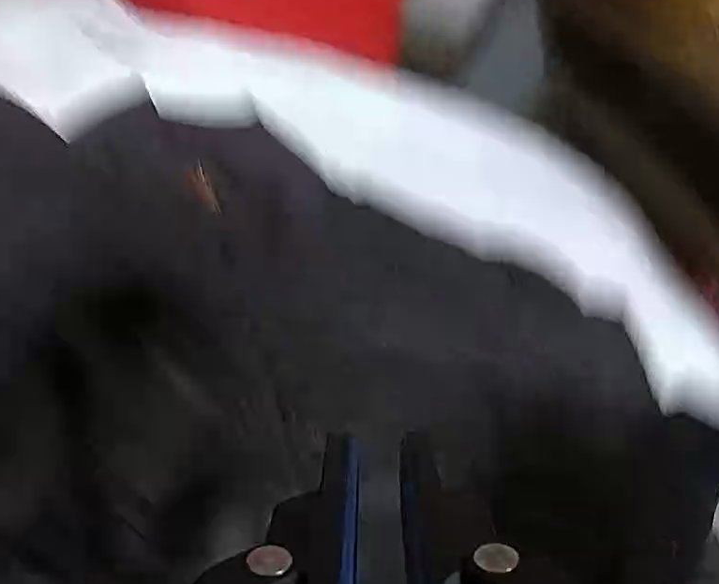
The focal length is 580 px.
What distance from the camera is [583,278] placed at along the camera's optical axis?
515mm

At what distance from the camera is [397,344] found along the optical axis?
0.292 metres

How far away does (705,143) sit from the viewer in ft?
2.903

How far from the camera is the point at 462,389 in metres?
0.281

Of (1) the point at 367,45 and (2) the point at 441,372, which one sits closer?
(2) the point at 441,372

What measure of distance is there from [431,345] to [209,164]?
0.182 metres

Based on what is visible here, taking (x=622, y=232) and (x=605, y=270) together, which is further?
(x=622, y=232)

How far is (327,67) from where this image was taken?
64.5cm

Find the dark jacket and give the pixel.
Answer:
(15, 370)

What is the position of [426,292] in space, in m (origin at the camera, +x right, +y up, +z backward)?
(0.040, -0.001, -0.344)

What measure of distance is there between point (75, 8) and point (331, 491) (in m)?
0.512

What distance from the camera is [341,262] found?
333mm

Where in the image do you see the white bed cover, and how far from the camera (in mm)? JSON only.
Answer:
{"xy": [465, 145], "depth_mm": 642}

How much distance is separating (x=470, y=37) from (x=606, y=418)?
0.847m

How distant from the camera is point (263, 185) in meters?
0.359

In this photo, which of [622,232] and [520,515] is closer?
[520,515]

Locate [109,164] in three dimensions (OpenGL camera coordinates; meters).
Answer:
(-0.144, 0.074, -0.305)

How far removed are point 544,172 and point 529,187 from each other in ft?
0.287

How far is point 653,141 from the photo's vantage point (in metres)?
0.976
